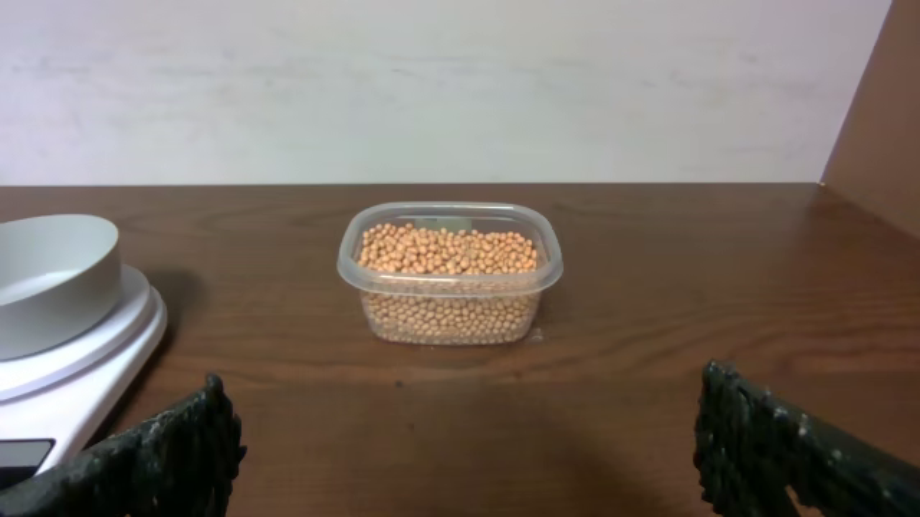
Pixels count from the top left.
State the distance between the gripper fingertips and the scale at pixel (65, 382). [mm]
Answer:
298
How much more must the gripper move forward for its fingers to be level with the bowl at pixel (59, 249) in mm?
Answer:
221
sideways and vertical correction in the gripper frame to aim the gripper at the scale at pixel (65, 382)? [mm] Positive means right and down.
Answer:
(-234, 112)
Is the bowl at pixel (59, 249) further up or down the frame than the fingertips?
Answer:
up
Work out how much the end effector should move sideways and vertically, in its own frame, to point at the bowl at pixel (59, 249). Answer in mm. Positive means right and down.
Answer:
(-278, 58)
